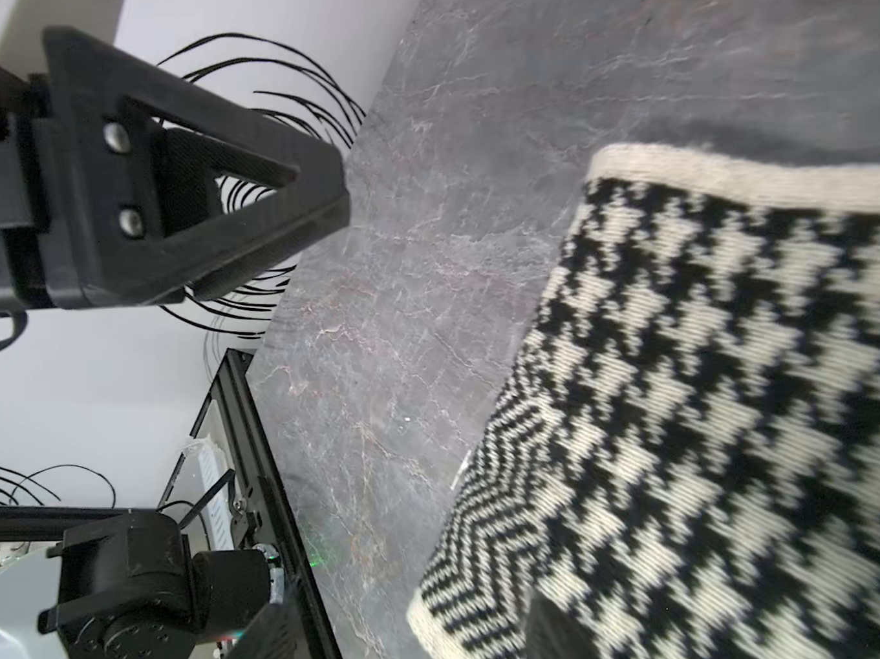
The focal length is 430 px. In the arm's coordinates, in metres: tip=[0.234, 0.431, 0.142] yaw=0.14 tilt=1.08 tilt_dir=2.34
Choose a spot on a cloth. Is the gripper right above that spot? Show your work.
Cloth: at (776, 425)
Going straight down, the gripper lands at: (628, 587)
Error right in the picture ≈ 0.055 m
Error up in the picture ≈ 0.051 m
Picture right, in the arm's axes = (cos(yaw), sin(yaw)) = (cos(0.14), sin(0.14)) = (0.990, 0.140)
Picture up, in the arm's axes = (-sin(yaw), cos(yaw)) = (-0.140, 0.990)
Move = error right × picture right + error up × picture up = 0.055 × (0.990, 0.140) + 0.051 × (-0.140, 0.990) = (0.047, 0.058) m
Goal = tip + move = (0.234, 0.431) + (0.047, 0.058) = (0.281, 0.489) m
Length of the move = √(0.047² + 0.058²) = 0.075 m
Lined up (within 0.02 m)? 0.075 ≥ 0.02, so no
